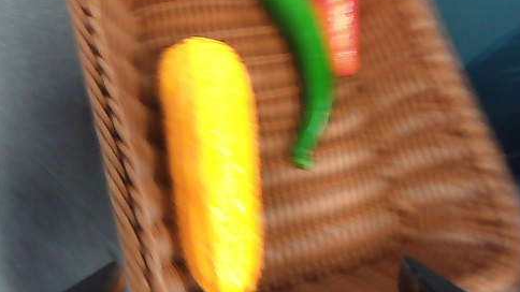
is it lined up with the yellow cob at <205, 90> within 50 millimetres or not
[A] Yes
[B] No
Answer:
[A]
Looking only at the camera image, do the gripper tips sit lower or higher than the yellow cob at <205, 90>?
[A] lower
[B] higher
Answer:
[A]
